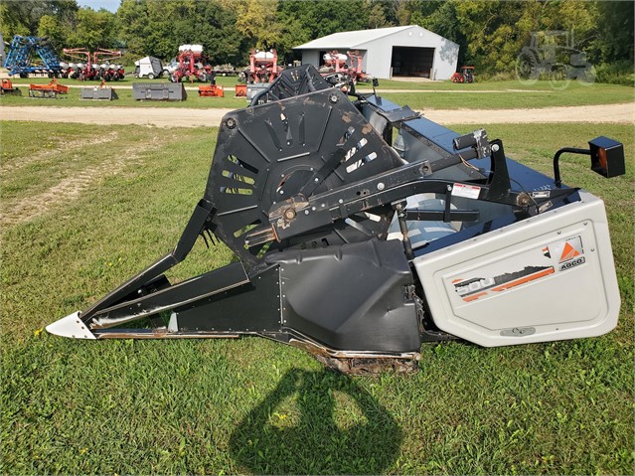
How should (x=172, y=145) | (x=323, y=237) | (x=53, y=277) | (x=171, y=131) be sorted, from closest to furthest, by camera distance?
(x=323, y=237)
(x=53, y=277)
(x=172, y=145)
(x=171, y=131)

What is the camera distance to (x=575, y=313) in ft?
9.05

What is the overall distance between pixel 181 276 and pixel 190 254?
0.47 metres

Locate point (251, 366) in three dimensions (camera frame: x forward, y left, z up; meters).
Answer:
(3.05, 0.43, -0.84)

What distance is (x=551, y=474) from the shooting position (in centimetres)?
233

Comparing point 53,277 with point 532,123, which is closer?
point 53,277

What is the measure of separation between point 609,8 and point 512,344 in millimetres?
33139

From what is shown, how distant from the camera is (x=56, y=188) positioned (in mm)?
7258

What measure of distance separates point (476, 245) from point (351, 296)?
2.47 feet

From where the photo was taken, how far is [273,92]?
15.3 feet

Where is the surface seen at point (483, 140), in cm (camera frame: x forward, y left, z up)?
(262, -93, 55)

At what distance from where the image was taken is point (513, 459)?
2.40 m

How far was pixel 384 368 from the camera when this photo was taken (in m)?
2.79

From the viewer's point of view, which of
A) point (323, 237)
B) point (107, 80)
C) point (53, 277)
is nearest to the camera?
point (323, 237)

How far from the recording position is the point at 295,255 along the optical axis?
2770 millimetres

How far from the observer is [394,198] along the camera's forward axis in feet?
8.73

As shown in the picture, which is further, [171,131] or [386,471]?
[171,131]

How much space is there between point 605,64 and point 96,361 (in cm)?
3651

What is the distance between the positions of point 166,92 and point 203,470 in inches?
824

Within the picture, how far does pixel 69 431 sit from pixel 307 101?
227cm

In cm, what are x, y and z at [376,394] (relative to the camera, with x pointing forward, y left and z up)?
(279, -35, -93)

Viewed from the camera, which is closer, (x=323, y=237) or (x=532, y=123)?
(x=323, y=237)

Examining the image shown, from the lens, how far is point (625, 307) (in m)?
3.73
